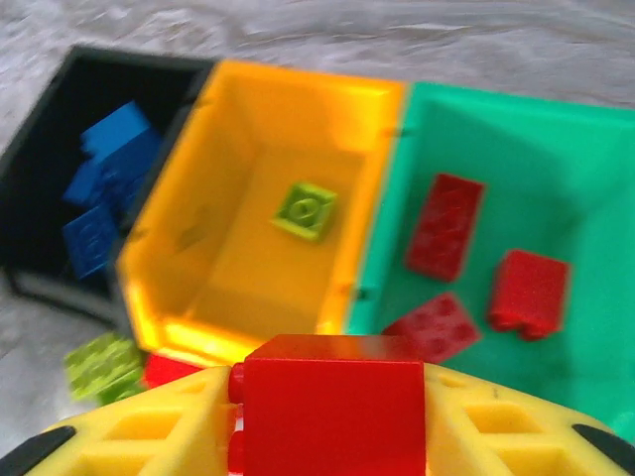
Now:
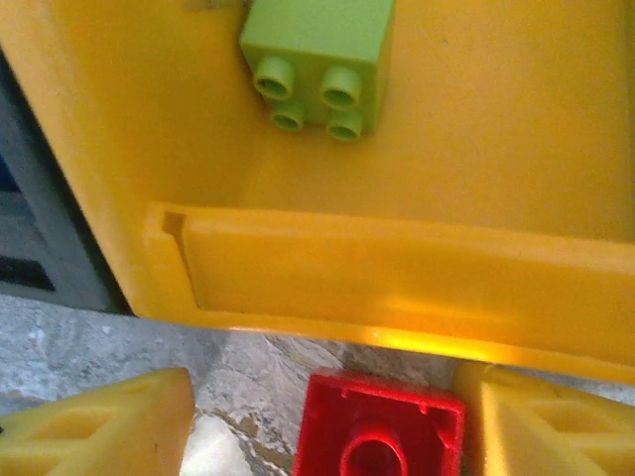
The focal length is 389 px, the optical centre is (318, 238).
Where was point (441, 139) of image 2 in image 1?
[285, 246]
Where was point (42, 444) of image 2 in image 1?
on the gripper
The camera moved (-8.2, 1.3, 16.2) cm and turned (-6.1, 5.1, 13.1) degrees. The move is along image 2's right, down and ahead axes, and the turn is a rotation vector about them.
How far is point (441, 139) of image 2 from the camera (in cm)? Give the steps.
In image 1: (285, 246)
Lens distortion: small
Without the rotation = (285, 246) rotated by (6.1, -5.1, -13.1) degrees = (248, 216)
Shift in x = 248 − 441 = -193 px
Pixels from centre = 248 − 318 = -70 px
Depth = (focal length × move right − pixels from centre × move ahead) / shift = (389 × (-8.2) − (-70) × 16.2) / (-193) = (-3189.8 − (-1134)) / (-193) = -2055.8 / (-193) = 10.7 cm
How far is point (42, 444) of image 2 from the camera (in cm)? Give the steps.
In image 1: it moves with the camera, so can't triangulate
Depth ≈ 5.9 cm
